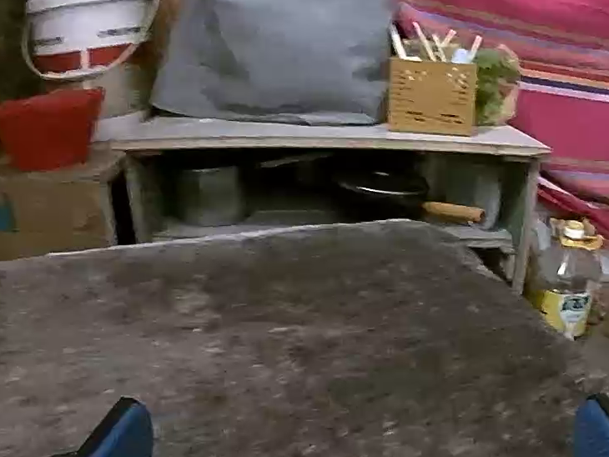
<question>4 inches wide hole, the small wooden box seen at [431, 97] pass or not
(a) Yes (b) No</question>
<answer>(b) No</answer>
<question>How far off is the white bucket seen at [88, 18] from the small wooden box seen at [431, 97]?
(a) 13 inches (b) 18 inches (c) 40 inches (d) 27 inches</question>
<answer>(d) 27 inches</answer>
<question>How much distance separates the camera from the white bucket seen at [88, 18]?
(a) 33 inches (b) 23 inches</question>
<answer>(a) 33 inches</answer>
